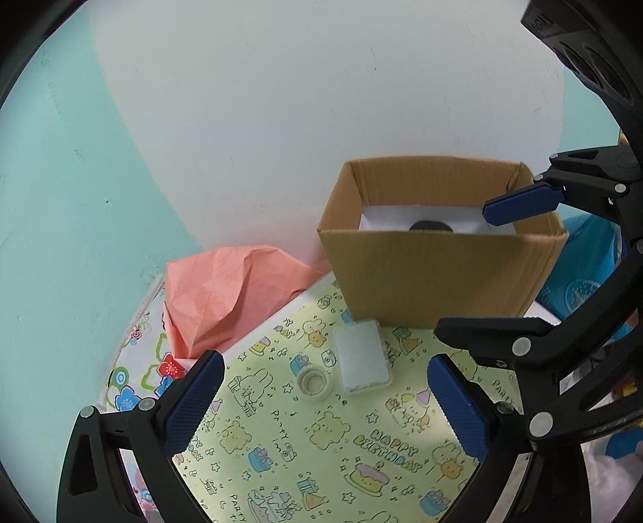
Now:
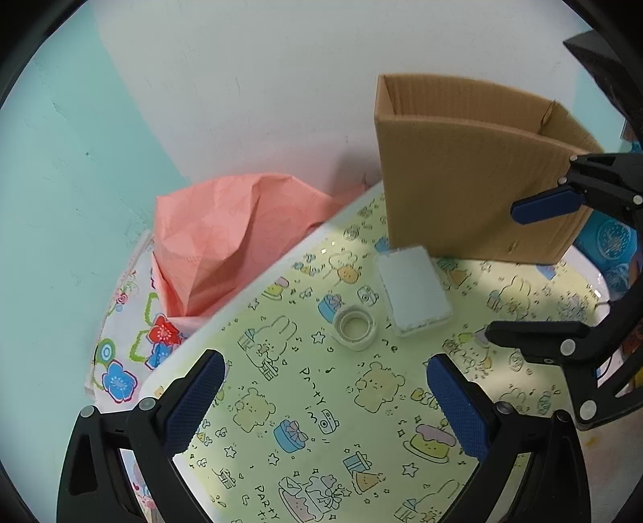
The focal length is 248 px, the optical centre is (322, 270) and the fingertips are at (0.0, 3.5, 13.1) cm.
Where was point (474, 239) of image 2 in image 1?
[429, 310]
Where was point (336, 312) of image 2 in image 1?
[301, 370]
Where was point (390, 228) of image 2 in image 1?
[348, 305]
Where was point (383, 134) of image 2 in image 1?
[326, 241]
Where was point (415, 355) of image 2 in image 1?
[361, 409]
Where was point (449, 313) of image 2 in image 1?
[388, 379]
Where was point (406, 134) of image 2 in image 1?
[344, 241]
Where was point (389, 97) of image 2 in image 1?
[355, 183]
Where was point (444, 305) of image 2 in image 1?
[385, 372]
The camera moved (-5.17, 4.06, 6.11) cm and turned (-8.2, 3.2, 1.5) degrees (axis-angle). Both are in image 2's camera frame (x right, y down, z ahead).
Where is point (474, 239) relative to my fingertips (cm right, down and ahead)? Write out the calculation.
Match in image 1: (429, 310)
Lens distortion: too large to triangulate
Depth by eye: about 21.8 cm
Right of the camera: about 15.5 cm
Down from the camera: about -3.2 cm
Offset = (right, down, depth) - fingertips = (15.5, -3.2, 21.8) - (0.0, 3.5, 13.1) = (15.5, -6.7, 8.7) cm
Between the fingers? no
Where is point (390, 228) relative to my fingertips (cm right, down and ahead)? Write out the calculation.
Match in image 1: (348, 305)
Lens distortion: small
With the camera's turn undone = (348, 305) rotated by (8.2, -3.2, -1.5) degrees = (334, 269)
Shift in x = 334 - 390 = -56 px
Pixels from centre = 334 - 322 = 12 px
Depth = (focal length * move right - pixels from centre * move ahead) / shift = (248 * (-5.17) - 12 * 6.11) / (-56) = (-1282.16 - 73.32) / (-56) = -1355.48 / (-56) = 24.2 cm
Right of the camera: about 6.8 cm
Down from the camera: about -4.2 cm
Offset = (right, down, depth) - fingertips = (6.8, -4.2, 24.2) - (0.0, 3.5, 13.1) = (6.8, -7.7, 11.1) cm
Between the fingers? no
